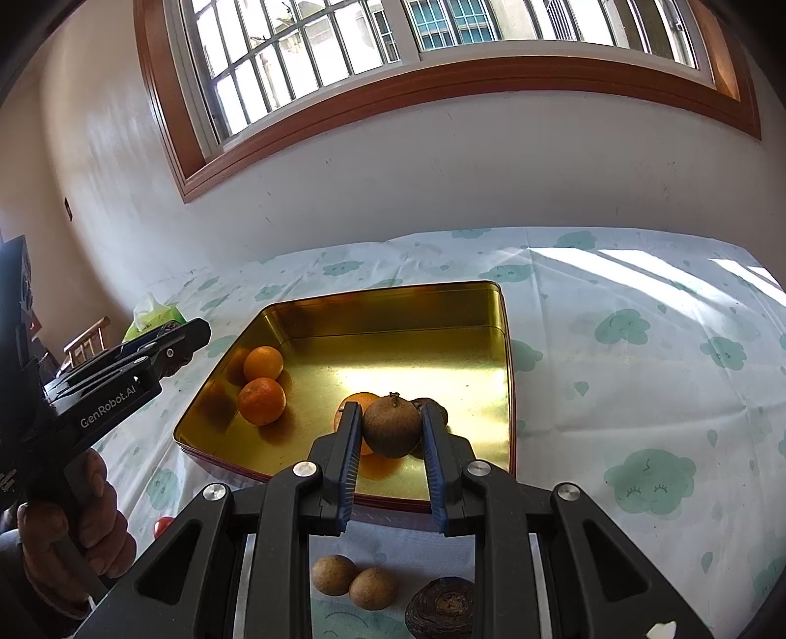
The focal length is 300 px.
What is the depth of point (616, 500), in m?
0.12
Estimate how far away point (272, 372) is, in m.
0.27
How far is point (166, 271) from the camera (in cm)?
104.0
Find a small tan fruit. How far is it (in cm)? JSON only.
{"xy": [375, 589], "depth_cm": 10.7}
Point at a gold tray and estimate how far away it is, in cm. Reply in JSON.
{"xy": [430, 340], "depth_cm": 26.9}
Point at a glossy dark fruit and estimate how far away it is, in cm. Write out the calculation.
Pixel: (391, 420)
Opposite edges: (370, 405), (413, 448)
Apparent size = sqrt((413 - 370)^2 + (448 - 405)^2) = 61 px
True size: about 2.3 cm
Depth = focal length * true size / apparent size = 300 * 2.3 / 61 = 11.3 cm
